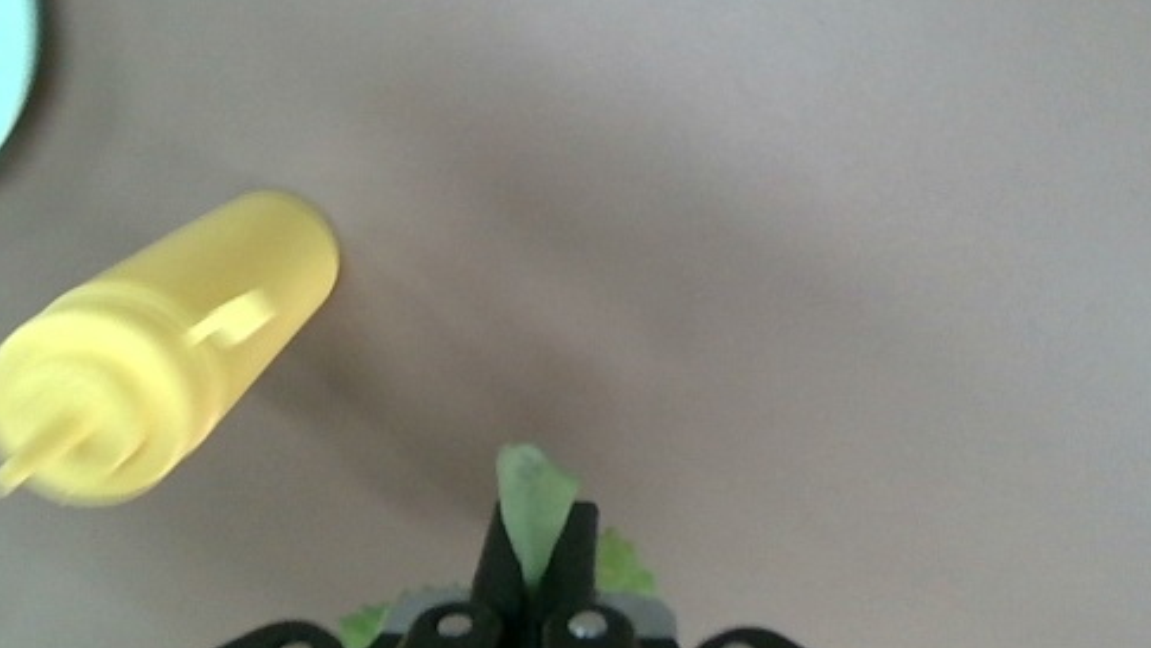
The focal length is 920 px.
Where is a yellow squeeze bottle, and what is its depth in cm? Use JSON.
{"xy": [107, 388], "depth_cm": 26.2}
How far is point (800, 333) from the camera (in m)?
0.44
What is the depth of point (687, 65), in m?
0.41
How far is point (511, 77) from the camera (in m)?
0.41
